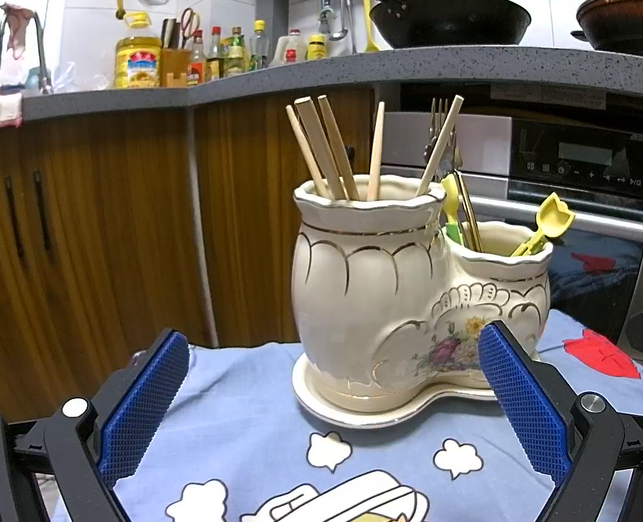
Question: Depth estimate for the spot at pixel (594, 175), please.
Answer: 32.5 cm.

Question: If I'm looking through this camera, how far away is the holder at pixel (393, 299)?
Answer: 17.4 cm.

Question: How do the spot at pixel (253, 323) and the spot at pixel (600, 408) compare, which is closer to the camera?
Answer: The spot at pixel (600, 408).

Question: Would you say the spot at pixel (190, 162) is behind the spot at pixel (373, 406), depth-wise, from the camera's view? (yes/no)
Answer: Yes.

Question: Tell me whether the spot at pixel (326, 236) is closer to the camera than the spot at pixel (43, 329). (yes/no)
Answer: Yes.

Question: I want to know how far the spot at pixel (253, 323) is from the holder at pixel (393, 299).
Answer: 68.0 cm.

